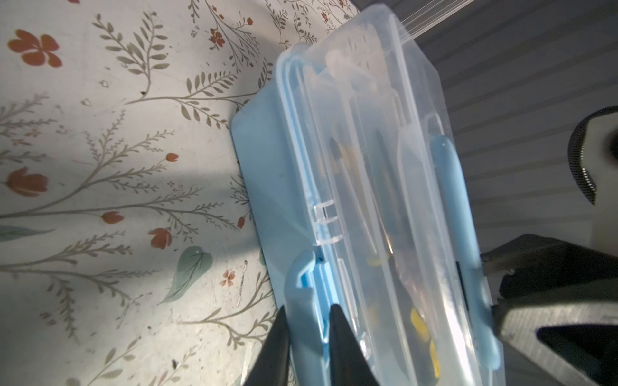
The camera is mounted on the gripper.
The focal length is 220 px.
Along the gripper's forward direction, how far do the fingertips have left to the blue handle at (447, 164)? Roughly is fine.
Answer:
~0.04 m.
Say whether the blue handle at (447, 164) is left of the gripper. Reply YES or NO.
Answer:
NO.
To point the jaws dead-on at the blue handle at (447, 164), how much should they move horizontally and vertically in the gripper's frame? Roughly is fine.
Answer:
0.07 m right, 0.05 m up.
